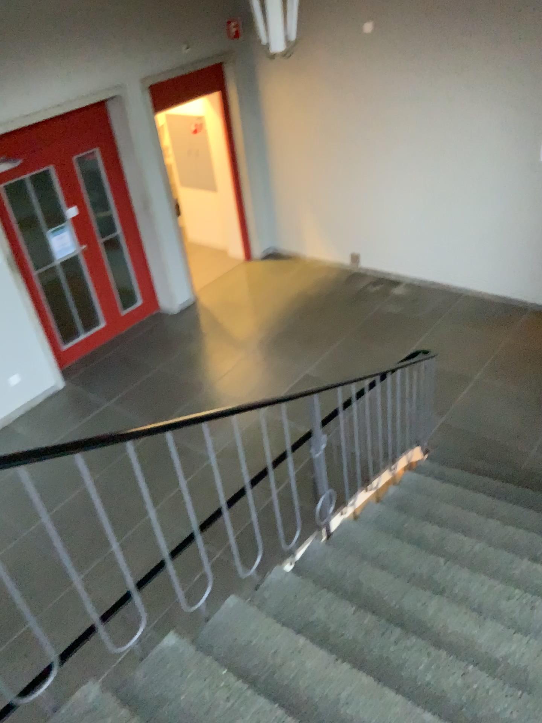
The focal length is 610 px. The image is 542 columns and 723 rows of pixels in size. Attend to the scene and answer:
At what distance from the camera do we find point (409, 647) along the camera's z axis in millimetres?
2273

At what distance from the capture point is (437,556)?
3.02 metres

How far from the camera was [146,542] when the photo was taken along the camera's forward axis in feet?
13.7

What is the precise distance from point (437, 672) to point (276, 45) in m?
3.88

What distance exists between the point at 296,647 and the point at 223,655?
10.7 inches

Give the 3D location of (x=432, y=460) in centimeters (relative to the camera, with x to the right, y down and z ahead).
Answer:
(118, 78, 440)

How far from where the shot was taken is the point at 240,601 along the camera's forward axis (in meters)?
2.39

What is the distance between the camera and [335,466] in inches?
170

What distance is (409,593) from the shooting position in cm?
266

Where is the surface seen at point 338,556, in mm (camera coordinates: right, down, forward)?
(330, 969, 2896)

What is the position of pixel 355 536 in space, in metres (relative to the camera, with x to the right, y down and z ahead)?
(0.44, 0.93, 3.09)

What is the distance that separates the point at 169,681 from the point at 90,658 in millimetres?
1176

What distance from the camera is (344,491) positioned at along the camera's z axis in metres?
4.02

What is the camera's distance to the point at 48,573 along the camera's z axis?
3.88 meters

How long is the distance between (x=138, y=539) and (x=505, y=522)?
2.38 meters

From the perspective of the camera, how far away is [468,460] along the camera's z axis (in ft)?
14.5
